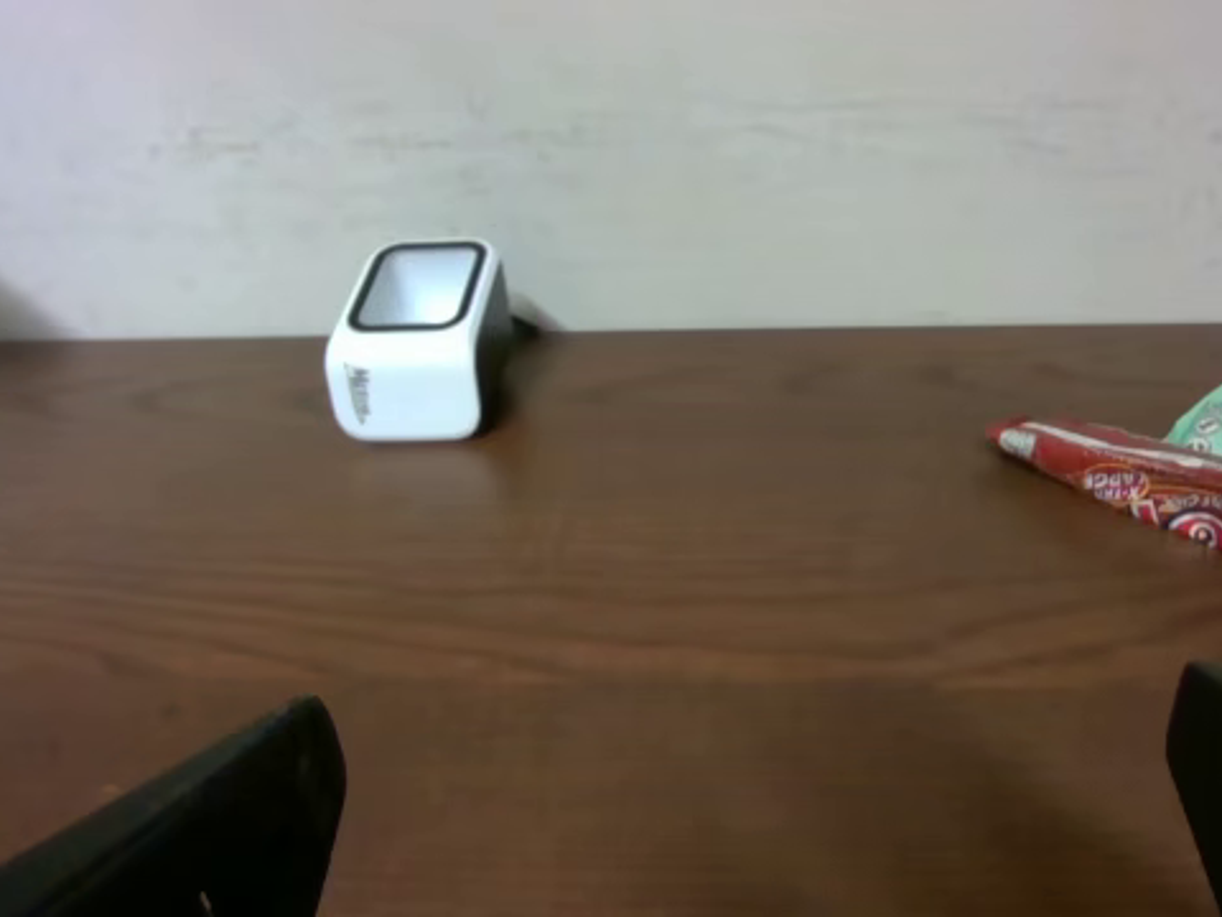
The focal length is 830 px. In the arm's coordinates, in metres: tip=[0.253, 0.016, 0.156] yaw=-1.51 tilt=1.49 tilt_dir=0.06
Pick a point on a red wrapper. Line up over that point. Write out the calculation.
Red wrapper: pixel (1190, 492)
Spot straight below the gripper: below the image
Gap right in the image ≈ 0.203 m
Gap up in the image ≈ 0.251 m
Image right, in the arm's axes = (cos(yaw), sin(yaw)) = (cos(-1.51), sin(-1.51)) = (0.061, -0.998)
Image up, in the arm's axes = (-sin(yaw), cos(yaw)) = (0.998, 0.061)
Move = gap right × image right + gap up × image up = 0.203 × (0.061, -0.998) + 0.251 × (0.998, 0.061) = (0.263, -0.187) m
Target = tip + move = (0.253, 0.016) + (0.263, -0.187) = (0.516, -0.171) m
Length of the move = √(0.263² + (-0.187)²) = 0.323 m
Lined up before moving (within 0.02 m)? 0.323 ≥ 0.02, so no
